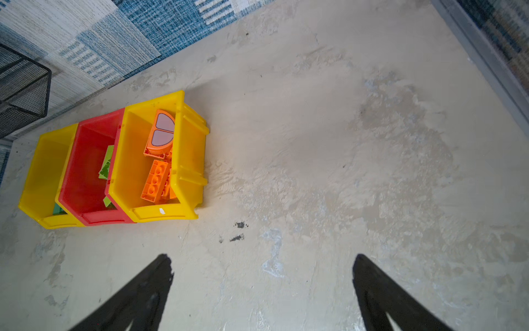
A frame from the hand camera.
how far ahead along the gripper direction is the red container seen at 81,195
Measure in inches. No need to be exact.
9 in
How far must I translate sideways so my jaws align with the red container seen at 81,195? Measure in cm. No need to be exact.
32 cm left
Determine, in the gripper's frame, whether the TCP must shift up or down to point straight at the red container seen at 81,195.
Down
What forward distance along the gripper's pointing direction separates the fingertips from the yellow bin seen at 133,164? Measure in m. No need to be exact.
0.21 m
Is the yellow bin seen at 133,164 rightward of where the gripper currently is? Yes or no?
No
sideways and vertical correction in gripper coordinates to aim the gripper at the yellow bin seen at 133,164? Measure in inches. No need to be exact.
8 in left / 2 in down
